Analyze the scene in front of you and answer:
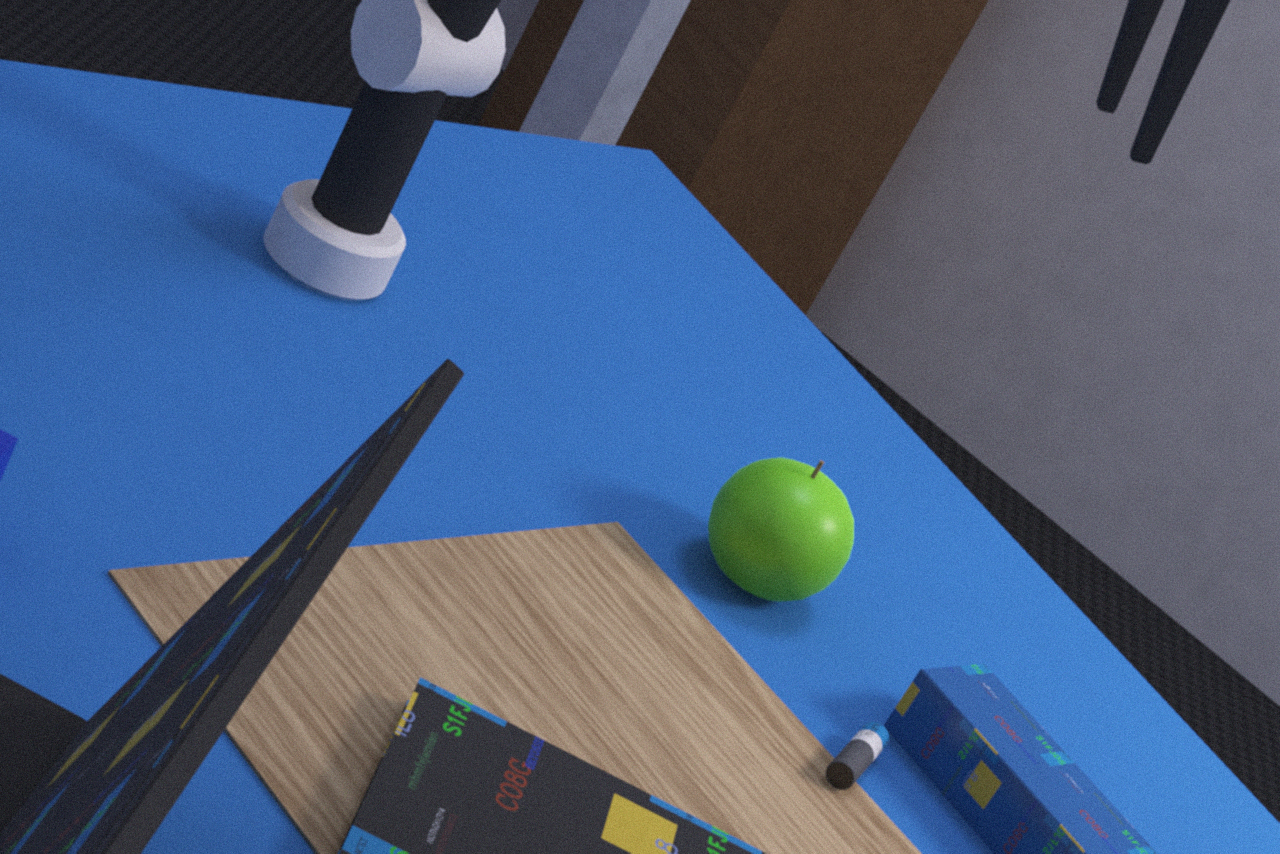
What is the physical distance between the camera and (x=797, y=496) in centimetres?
124.3

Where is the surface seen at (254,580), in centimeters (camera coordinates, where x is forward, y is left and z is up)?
(80.3, 12.3, -4.9)

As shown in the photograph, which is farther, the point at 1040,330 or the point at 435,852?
the point at 1040,330

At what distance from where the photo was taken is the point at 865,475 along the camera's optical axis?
1451 millimetres

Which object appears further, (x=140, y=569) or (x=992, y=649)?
(x=992, y=649)

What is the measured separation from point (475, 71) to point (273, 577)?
1.905 feet

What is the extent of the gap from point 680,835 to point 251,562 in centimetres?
26.5

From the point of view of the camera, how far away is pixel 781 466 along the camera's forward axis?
125.8 cm

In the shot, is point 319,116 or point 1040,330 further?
point 1040,330

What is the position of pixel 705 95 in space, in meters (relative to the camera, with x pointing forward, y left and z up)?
(3.515, -0.092, 0.464)

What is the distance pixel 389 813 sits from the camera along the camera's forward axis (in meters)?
0.974

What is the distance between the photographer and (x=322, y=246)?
4.304 feet

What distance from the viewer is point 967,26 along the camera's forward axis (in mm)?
3634

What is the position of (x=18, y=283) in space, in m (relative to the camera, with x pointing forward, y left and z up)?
(1.199, 0.297, 0.069)

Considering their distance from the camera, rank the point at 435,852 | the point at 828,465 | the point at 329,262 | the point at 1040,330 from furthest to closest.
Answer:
the point at 1040,330, the point at 828,465, the point at 329,262, the point at 435,852

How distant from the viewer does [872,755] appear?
117.6cm

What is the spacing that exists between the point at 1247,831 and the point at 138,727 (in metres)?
0.745

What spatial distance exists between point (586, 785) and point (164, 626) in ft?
0.612

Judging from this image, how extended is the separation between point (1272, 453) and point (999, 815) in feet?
8.302

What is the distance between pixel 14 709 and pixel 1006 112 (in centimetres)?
298.9

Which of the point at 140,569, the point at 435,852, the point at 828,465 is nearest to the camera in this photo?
the point at 435,852

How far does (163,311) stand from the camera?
124.0 centimetres

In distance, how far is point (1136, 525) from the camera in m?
3.731
